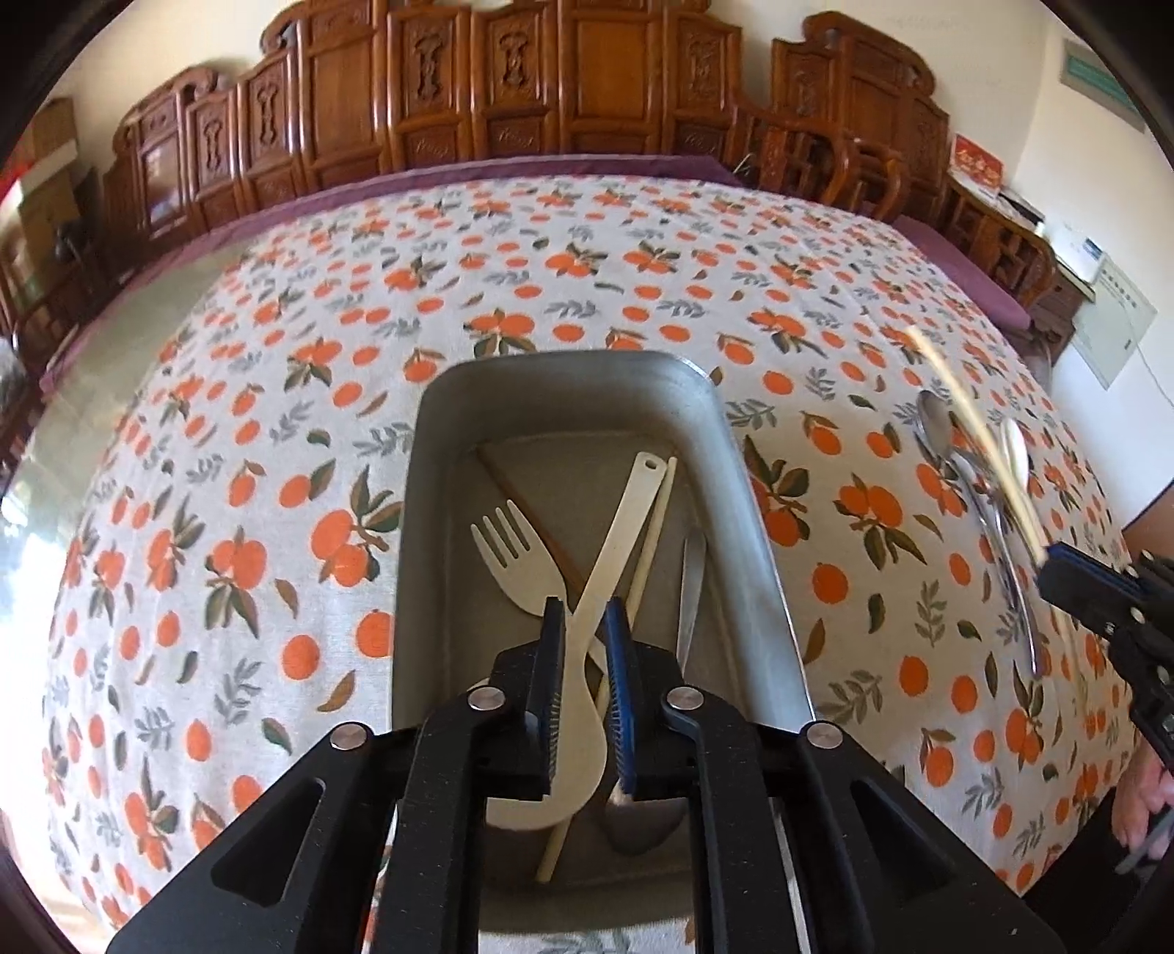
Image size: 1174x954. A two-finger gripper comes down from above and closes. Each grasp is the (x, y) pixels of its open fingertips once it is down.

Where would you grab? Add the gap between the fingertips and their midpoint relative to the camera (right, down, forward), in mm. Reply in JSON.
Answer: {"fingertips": [[908, 429], [955, 427]], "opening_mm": 60, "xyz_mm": [247, -51, 249]}

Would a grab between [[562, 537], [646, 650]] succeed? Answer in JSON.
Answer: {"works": true}

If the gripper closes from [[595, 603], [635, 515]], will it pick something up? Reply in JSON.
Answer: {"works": false, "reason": "too_narrow"}

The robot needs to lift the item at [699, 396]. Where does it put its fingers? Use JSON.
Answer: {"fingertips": [[563, 561], [669, 553]]}

